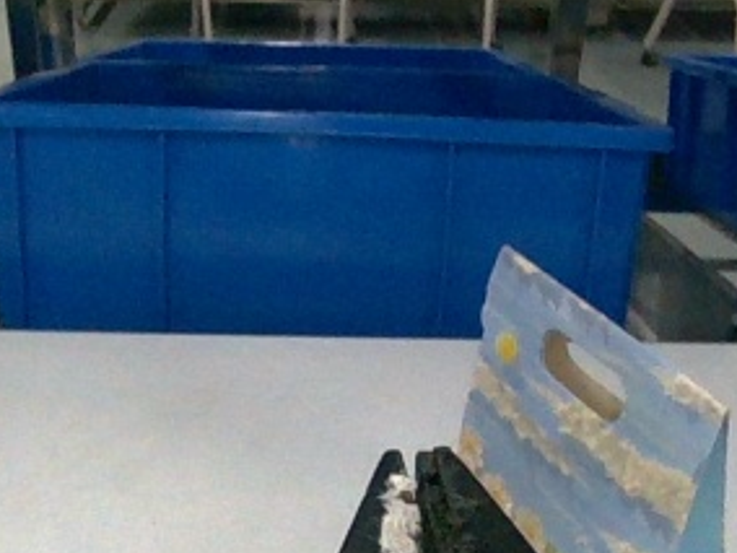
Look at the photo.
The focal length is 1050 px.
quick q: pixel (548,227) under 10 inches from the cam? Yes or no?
no
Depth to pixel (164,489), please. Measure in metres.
0.532 metres
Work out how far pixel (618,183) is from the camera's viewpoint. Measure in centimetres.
70.8 centimetres
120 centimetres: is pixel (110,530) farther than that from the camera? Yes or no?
no
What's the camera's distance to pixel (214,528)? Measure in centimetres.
50.7 centimetres
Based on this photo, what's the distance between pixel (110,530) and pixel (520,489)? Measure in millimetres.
204 millimetres
